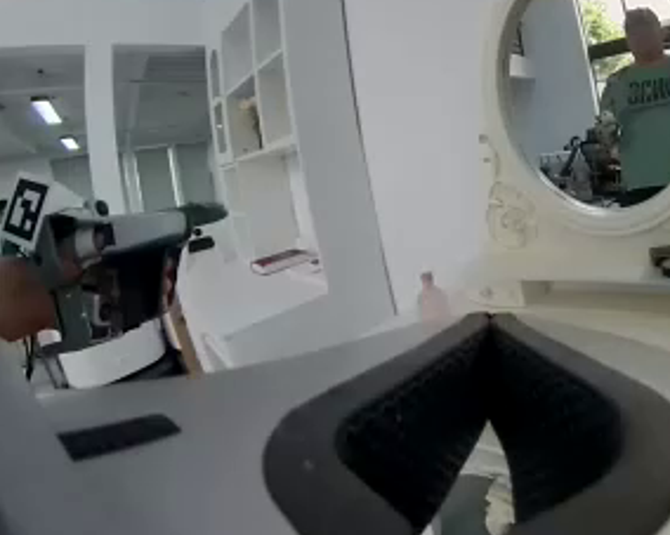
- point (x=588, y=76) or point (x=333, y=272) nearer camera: point (x=588, y=76)
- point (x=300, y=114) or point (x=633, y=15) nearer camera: point (x=633, y=15)
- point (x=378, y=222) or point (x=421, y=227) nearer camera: point (x=421, y=227)
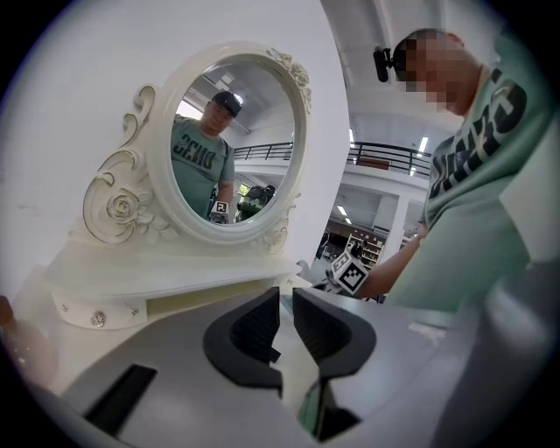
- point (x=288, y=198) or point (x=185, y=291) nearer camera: point (x=185, y=291)
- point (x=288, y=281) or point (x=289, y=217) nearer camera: point (x=288, y=281)
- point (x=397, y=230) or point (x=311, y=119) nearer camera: point (x=311, y=119)
